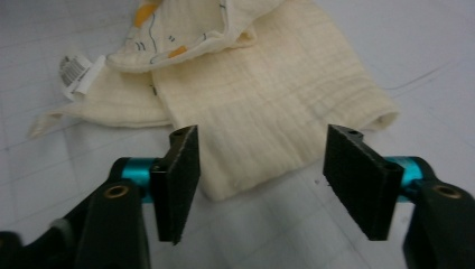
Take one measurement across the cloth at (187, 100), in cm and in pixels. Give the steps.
True size ≈ 17.8 cm
Opposite edges: (71, 100), (390, 100)
Apparent size = 390 − 71 = 319 px
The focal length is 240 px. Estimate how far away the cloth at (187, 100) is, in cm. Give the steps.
Depth = focal length × true size / apparent size = 240 × 17.8 / 319 = 13.4 cm
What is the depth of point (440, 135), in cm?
15.3
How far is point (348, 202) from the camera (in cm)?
8.2
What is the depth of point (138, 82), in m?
0.137
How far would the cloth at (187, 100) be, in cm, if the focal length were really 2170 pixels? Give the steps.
Depth = focal length × true size / apparent size = 2170 × 17.8 / 319 = 121.1 cm
